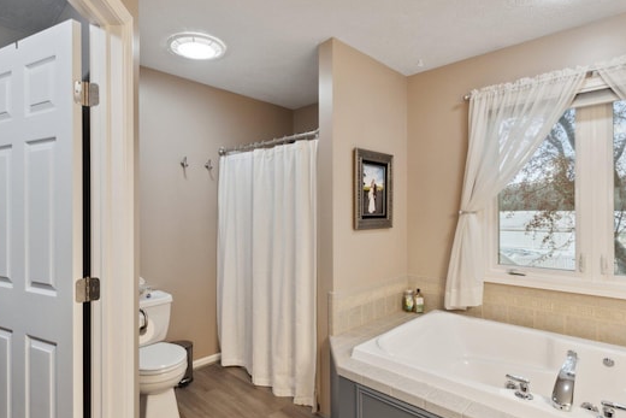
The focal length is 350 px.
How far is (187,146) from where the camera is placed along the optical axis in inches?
115

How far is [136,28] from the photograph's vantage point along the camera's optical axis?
1.42 metres

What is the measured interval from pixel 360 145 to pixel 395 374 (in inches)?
57.8

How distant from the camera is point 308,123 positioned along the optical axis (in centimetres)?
374

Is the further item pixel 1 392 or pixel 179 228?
pixel 179 228

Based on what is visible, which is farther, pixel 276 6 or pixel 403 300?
pixel 403 300

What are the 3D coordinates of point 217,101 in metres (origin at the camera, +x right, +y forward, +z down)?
(-0.87, 3.14, -0.97)

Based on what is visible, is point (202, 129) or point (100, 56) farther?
point (202, 129)

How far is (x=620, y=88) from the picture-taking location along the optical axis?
6.82 ft

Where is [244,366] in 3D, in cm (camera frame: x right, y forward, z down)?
(-59, 296, 137)

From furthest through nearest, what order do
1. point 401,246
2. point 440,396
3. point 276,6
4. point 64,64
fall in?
point 401,246
point 276,6
point 440,396
point 64,64

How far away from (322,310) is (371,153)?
115 cm

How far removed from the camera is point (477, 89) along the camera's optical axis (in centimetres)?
259

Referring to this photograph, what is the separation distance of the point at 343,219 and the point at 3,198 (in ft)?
5.90

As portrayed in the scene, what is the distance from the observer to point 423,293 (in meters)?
2.87

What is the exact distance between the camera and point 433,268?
2821 millimetres

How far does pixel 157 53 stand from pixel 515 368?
3.18m

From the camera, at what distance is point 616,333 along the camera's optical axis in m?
2.14

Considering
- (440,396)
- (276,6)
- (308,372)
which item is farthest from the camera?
(308,372)

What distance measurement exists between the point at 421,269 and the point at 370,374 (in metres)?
1.32

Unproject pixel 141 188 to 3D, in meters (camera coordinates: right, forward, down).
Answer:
(-1.31, 2.59, -0.15)

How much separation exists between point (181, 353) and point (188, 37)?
6.70ft

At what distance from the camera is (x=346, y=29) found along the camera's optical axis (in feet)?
7.17
